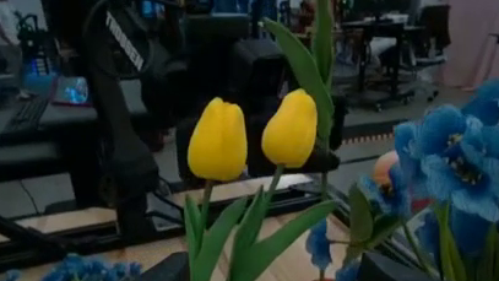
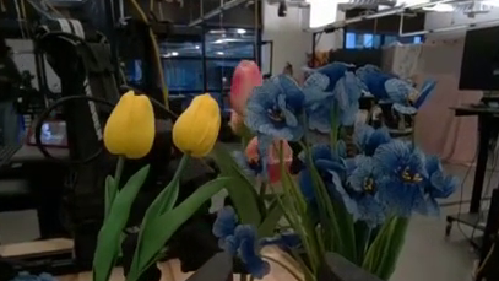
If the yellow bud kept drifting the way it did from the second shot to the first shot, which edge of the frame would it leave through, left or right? right
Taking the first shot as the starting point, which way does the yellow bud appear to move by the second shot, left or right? left
